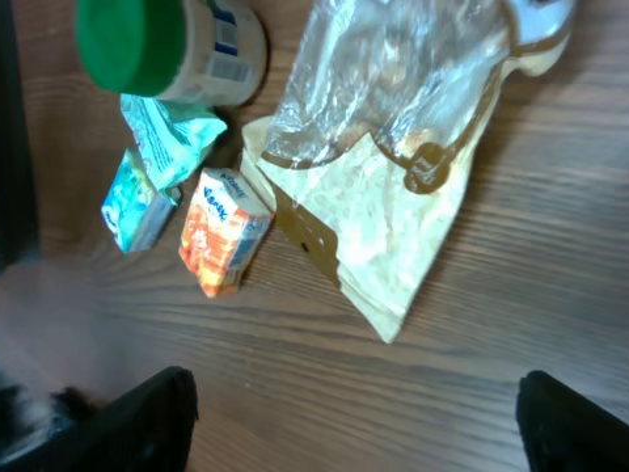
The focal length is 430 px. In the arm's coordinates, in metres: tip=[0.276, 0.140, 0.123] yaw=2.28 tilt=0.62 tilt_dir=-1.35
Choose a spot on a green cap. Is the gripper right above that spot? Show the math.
Green cap: pixel (131, 30)
Where the gripper would land: (504, 272)
Error right in the picture ≈ -0.161 m
Error up in the picture ≈ 0.115 m
Picture right, in the arm's axes = (cos(yaw), sin(yaw)) = (cos(2.28), sin(2.28)) = (-0.651, 0.759)
Picture up, in the arm's axes = (-sin(yaw), cos(yaw)) = (-0.759, -0.651)
Move = error right × picture right + error up × picture up = -0.161 × (-0.651, 0.759) + 0.115 × (-0.759, -0.651) = (0.018, -0.197) m
New position = tip + move = (0.276, 0.140) + (0.018, -0.197) = (0.294, -0.057) m
Distance to move = √(0.018² + (-0.197)²) = 0.198 m
Lined up (within 0.02 m)? 0.198 ≥ 0.02, so no
